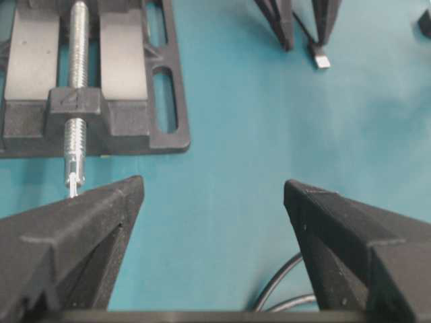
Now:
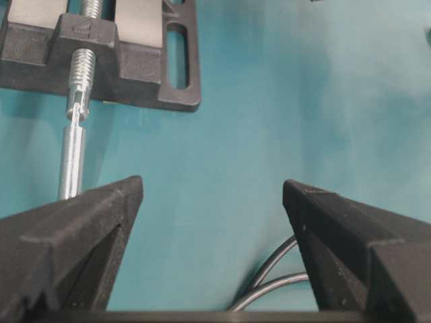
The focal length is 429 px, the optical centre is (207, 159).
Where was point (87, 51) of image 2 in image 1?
[78, 120]
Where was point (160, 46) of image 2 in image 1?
[146, 97]
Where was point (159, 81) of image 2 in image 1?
[147, 133]
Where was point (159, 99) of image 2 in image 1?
[151, 146]
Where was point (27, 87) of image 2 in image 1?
[31, 155]
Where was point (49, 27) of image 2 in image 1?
[43, 98]
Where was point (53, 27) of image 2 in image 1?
[46, 98]
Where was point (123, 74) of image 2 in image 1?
[114, 132]
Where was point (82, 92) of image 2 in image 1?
[76, 162]
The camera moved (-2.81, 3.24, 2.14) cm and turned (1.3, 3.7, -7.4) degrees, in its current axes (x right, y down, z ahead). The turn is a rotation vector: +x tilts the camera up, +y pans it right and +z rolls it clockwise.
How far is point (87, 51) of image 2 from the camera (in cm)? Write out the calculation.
Match in image 1: (78, 120)
Lens distortion: small
With the camera's turn undone = (78, 120) rotated by (-1.3, -3.7, 7.4) degrees = (53, 111)
Shift in y = 111 - 51 = 60 px
Pixels from centre = 111 - 159 = -48 px
Depth = (focal length * move down - pixels from centre * move ahead) / shift = (429 * 3.24 - (-48) * 2.14) / 60 = (1389.96 - (-102.72)) / 60 = 1492.68 / 60 = 24.9 cm
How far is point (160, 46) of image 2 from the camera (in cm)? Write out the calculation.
Match in image 1: (146, 97)
Lens distortion: small
With the camera's turn undone = (146, 97) rotated by (-1.3, -3.7, 7.4) degrees = (126, 97)
Shift in y = 97 - 46 = 51 px
Pixels from centre = 97 - 159 = -62 px
Depth = (focal length * move down - pixels from centre * move ahead) / shift = (429 * 3.24 - (-62) * 2.14) / 51 = (1389.96 - (-132.68)) / 51 = 1522.64 / 51 = 29.9 cm
